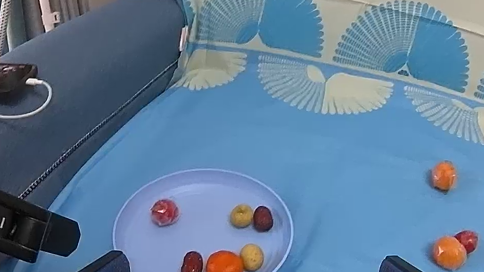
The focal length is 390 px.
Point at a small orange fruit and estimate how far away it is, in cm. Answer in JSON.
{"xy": [225, 266], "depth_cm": 36.5}
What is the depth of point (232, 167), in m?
0.532
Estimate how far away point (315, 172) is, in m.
0.526
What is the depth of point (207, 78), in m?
0.751
